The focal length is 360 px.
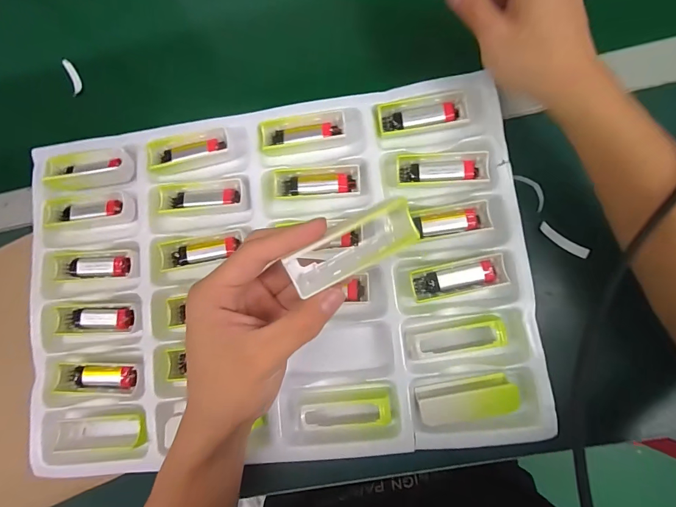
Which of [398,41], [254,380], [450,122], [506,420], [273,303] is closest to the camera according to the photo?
[254,380]

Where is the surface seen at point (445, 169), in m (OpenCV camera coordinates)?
(0.097, -0.076, 0.322)

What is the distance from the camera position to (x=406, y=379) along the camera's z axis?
30.4cm

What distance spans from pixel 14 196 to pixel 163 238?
20.6cm

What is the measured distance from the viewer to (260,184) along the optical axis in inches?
13.35

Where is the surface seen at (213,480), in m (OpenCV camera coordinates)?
(-0.083, 0.150, 0.237)

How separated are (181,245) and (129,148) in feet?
0.38

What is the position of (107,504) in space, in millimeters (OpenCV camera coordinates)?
(-239, 260, 372)

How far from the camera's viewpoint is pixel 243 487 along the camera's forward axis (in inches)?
12.19

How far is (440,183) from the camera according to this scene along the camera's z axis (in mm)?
326

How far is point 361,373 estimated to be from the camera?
324 millimetres

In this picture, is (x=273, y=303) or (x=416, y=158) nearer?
(x=273, y=303)

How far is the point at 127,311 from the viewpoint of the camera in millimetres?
335

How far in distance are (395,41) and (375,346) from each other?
1.00 meters

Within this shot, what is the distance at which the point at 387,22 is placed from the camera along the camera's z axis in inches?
41.30

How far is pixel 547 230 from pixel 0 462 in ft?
2.11

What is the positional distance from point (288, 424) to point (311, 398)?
0.03 m

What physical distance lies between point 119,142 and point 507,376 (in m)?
0.43

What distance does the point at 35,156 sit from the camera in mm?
366

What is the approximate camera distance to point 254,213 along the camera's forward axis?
33.8 cm

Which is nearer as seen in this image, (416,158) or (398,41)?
(416,158)

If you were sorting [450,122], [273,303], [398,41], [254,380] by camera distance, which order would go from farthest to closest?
[398,41] > [450,122] > [273,303] > [254,380]

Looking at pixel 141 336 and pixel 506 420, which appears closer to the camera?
pixel 506 420
